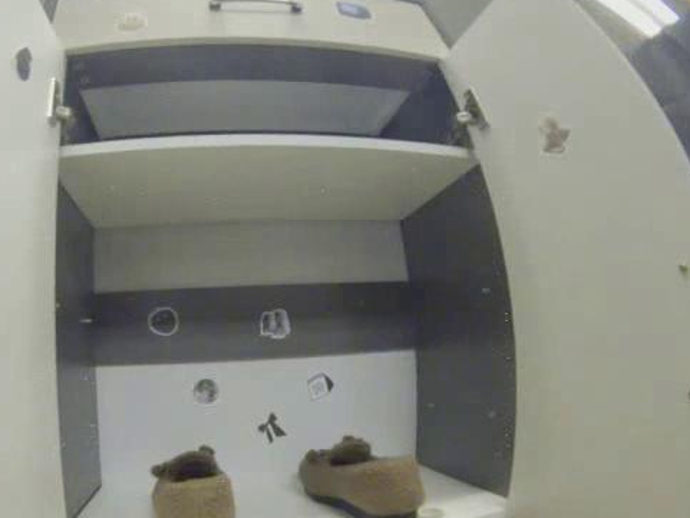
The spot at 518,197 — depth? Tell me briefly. Estimated at 18.8 in.
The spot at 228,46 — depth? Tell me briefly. Estimated at 19.5 in.
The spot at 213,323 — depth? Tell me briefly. Estimated at 25.9 in.
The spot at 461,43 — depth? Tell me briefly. Estimated at 20.7 in.
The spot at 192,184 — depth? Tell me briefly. Estimated at 21.2 in.
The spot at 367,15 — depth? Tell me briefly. Estimated at 22.2 in.
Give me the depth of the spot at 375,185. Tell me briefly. 24.5 in from the camera.
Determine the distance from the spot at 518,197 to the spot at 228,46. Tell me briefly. It comes to 14.8 in.
